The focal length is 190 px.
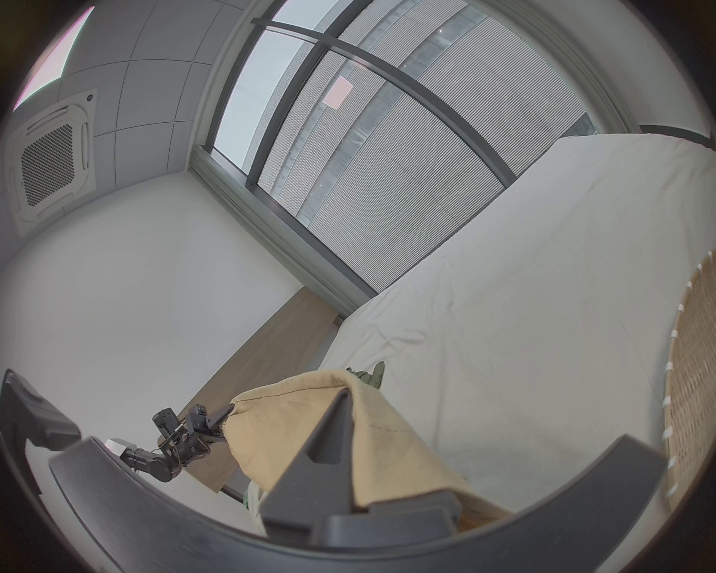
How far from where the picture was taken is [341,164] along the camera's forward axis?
4.462 ft

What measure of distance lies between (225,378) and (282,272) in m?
1.023

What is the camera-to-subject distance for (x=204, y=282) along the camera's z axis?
119.3 cm

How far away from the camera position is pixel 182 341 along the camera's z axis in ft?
2.945

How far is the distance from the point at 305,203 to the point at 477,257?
151.1 centimetres

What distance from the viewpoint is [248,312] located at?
1.290 metres

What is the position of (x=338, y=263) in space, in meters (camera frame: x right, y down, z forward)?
(-0.174, -0.212, 1.760)

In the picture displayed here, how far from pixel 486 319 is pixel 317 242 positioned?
5.224 ft

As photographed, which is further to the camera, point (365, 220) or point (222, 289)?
point (365, 220)

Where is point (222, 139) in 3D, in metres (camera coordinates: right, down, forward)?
(-1.511, -1.647, 1.541)

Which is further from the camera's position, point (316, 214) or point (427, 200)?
point (316, 214)

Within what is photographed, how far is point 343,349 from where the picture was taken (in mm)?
1131

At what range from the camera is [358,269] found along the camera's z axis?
181.0cm

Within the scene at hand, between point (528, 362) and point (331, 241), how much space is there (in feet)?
5.558

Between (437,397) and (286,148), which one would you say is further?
(286,148)

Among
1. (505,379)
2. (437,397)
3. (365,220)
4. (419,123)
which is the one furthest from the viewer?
(365,220)

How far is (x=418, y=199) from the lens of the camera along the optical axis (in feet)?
4.286

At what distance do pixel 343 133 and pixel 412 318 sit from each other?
55.59 inches

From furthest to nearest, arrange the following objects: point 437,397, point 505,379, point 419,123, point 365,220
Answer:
point 365,220
point 419,123
point 437,397
point 505,379

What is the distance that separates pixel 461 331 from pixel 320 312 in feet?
4.204

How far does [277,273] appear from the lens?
1.661m

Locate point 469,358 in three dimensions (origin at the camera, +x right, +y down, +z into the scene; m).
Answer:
(0.246, 0.157, 0.375)

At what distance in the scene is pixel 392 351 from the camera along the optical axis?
2.211ft
